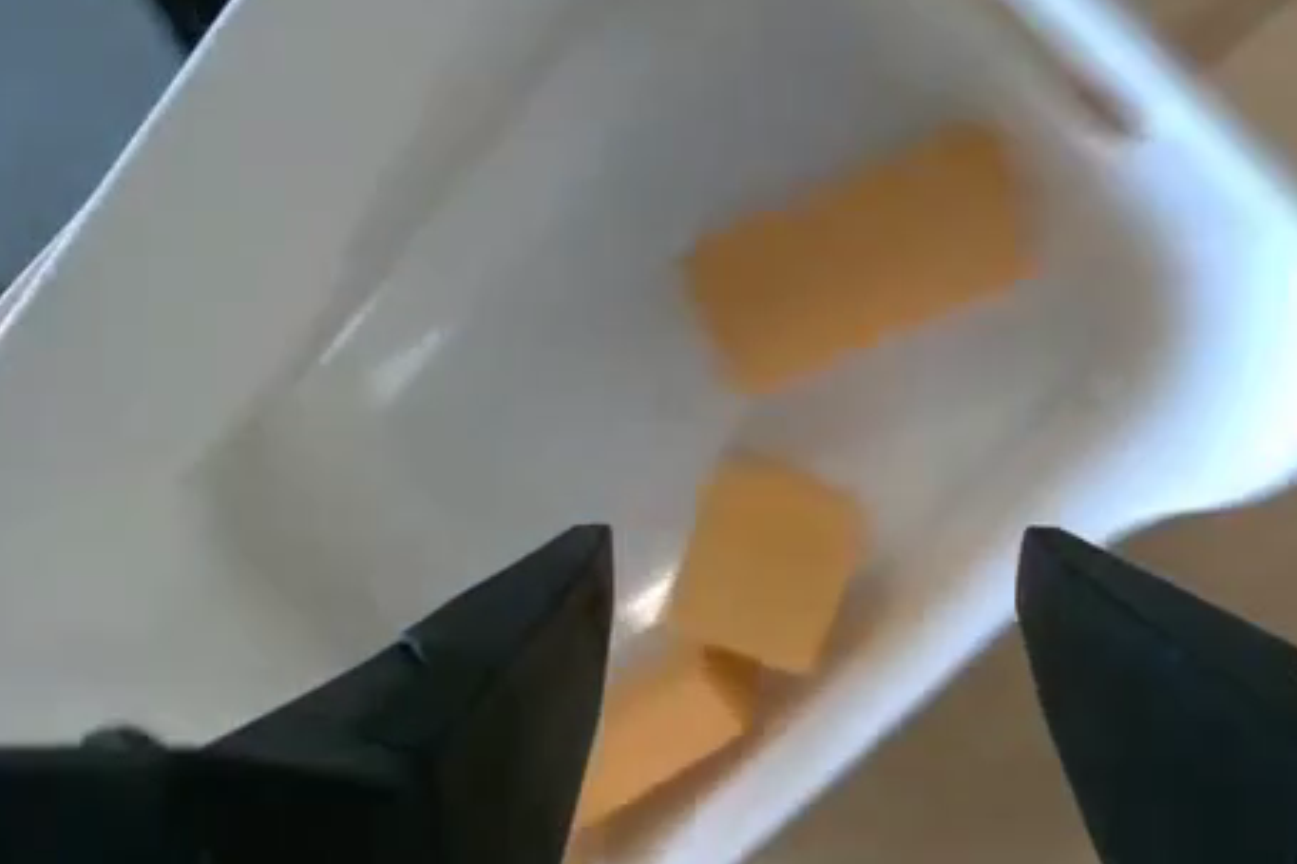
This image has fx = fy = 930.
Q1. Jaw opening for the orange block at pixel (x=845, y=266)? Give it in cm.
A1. roughly 3.1 centimeters

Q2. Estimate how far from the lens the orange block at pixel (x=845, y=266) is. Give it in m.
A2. roughly 0.178 meters

